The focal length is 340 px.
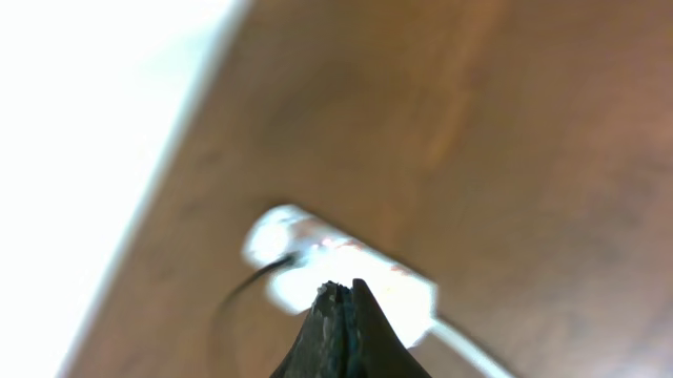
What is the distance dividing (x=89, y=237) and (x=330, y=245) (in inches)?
12.73

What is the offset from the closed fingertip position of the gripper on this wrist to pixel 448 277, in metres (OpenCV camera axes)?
(0.117, 0.057, 0.249)

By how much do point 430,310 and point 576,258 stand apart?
0.140 meters

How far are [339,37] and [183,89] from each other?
219mm

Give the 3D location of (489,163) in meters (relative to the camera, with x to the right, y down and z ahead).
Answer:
(0.159, -0.025, 0.346)

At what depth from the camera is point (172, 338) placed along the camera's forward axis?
450 millimetres

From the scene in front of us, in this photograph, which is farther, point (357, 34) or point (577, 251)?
point (357, 34)

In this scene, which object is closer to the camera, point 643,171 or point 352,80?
point 643,171

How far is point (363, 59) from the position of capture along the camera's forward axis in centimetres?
41.2

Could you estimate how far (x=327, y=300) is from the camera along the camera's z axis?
82mm

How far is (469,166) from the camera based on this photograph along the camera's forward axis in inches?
13.89

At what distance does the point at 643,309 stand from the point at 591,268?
0.153 ft

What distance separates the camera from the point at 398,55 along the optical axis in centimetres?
39.7

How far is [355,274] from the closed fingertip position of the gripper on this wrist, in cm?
26.6

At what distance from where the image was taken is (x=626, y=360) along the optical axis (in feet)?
0.939

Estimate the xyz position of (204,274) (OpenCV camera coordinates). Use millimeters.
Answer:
(-169, 115, 446)

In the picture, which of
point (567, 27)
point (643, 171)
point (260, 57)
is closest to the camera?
point (643, 171)

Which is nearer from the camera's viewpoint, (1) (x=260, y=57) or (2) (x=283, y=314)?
(2) (x=283, y=314)

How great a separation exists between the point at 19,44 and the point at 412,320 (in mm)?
443

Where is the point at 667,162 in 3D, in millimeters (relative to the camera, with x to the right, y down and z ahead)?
(291, -22, 295)

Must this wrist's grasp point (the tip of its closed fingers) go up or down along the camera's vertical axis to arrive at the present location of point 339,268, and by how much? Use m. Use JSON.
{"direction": "down", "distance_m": 0.051}

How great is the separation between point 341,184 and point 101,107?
0.936ft

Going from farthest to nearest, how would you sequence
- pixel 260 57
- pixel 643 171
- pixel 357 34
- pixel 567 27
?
pixel 260 57, pixel 357 34, pixel 567 27, pixel 643 171

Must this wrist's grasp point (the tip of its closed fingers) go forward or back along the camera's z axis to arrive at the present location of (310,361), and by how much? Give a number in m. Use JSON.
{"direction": "back", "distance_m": 0.036}

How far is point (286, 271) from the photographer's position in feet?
1.215

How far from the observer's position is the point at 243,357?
41.0 cm

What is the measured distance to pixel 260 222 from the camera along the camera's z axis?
16.86 inches
